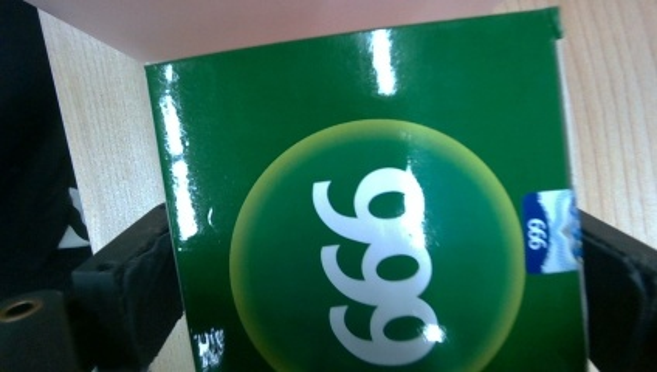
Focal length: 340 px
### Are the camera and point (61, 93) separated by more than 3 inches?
Yes

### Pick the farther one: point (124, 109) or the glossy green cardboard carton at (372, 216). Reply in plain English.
In this photo, of point (124, 109) and the glossy green cardboard carton at (372, 216), the more distant one is point (124, 109).

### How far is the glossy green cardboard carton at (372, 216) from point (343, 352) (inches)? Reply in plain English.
The actual distance between the glossy green cardboard carton at (372, 216) and point (343, 352) is close to 1.0 inches.

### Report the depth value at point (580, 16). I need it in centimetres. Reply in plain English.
Looking through the camera, point (580, 16) is about 14.2 centimetres away.

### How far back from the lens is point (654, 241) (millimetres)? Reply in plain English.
The distance between the lens and point (654, 241) is 147 millimetres.

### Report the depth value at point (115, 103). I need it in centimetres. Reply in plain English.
The camera sees point (115, 103) at a depth of 14.1 centimetres.

